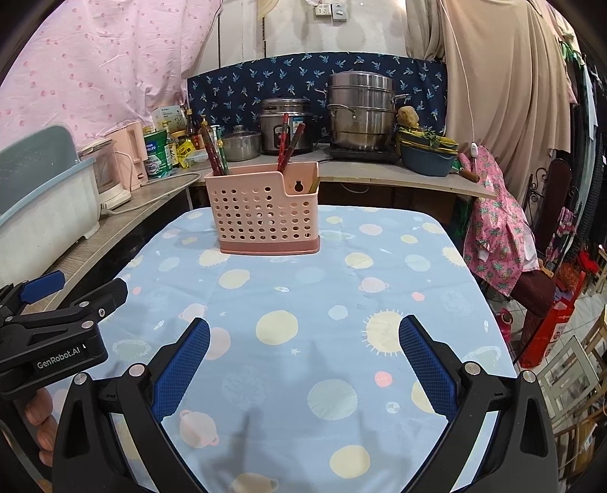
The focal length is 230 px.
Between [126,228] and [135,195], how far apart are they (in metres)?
0.264

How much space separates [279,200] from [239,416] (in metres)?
0.299

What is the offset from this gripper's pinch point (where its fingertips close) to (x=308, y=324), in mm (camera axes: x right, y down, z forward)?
(3, 50, 153)

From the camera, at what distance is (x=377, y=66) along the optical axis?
2.850 feet

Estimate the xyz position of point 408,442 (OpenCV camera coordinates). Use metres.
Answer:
(0.096, 0.174, 0.149)

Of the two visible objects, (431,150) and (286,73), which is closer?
(431,150)

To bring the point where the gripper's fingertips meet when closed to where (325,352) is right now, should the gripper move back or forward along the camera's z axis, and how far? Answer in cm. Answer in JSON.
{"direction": "forward", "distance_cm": 11.9}

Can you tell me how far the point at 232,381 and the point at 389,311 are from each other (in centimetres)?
21.0

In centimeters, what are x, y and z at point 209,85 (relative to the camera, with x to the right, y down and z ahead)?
(-54.1, -96.4, 100.0)

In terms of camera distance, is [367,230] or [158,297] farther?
[367,230]

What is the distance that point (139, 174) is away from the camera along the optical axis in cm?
66.4

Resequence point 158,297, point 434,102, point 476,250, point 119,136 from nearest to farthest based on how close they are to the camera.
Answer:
1. point 158,297
2. point 119,136
3. point 476,250
4. point 434,102

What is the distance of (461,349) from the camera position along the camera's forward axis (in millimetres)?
224

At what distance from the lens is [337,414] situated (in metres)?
0.186

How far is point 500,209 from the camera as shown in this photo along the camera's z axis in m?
0.699

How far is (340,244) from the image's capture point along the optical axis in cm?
42.7

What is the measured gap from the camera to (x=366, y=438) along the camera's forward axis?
161mm

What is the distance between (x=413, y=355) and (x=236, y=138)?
998 millimetres

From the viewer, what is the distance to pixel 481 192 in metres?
0.637

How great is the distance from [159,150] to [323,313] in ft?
3.003

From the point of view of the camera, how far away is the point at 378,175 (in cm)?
70.6

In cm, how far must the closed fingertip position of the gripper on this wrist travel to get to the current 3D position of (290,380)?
13.2

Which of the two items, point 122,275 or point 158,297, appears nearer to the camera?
point 158,297

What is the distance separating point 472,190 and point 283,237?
701 millimetres

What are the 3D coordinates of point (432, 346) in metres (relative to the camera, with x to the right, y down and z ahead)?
(0.052, 0.037, 0.080)

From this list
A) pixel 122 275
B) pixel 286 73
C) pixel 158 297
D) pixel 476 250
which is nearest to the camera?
pixel 158 297

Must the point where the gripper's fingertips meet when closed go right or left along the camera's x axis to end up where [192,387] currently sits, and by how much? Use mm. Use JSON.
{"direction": "left", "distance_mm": 126}
